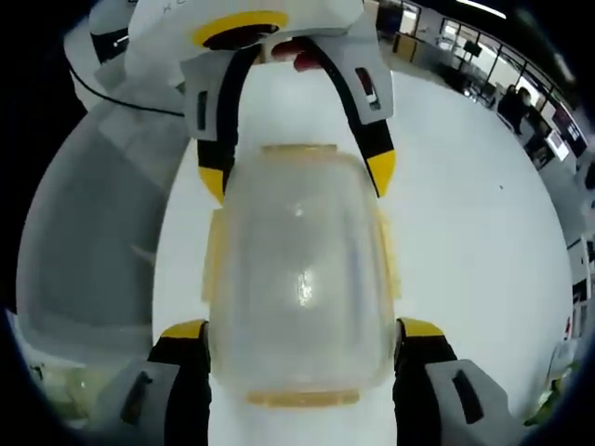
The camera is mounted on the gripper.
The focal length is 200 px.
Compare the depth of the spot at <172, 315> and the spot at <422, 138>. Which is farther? spot at <422, 138>
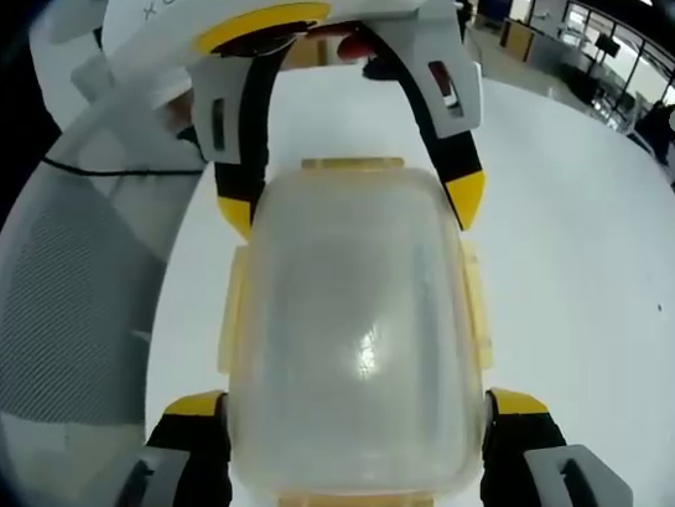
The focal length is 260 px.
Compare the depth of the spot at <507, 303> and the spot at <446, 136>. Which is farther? spot at <507, 303>
